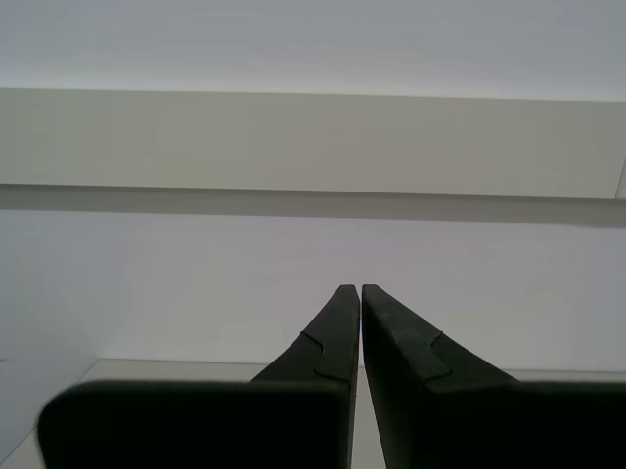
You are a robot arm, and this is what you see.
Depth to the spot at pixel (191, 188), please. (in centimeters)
51.8 cm
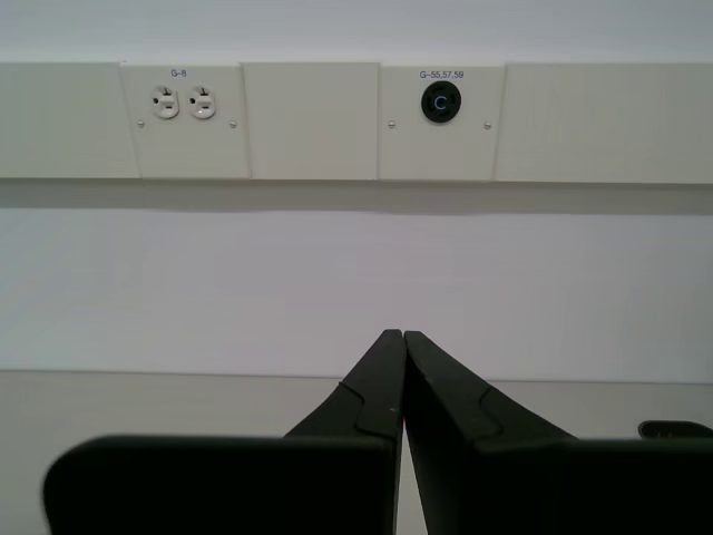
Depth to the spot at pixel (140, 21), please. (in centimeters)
38.8 cm
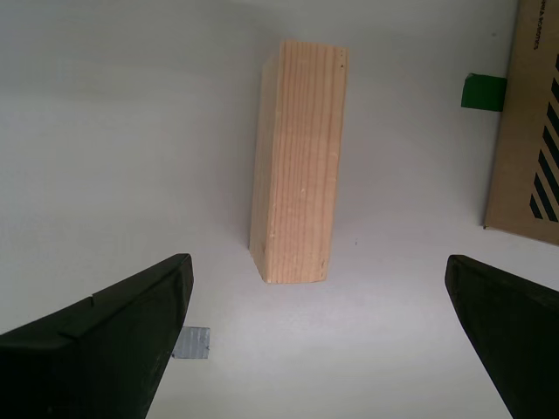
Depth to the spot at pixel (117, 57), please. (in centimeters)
19.6 cm
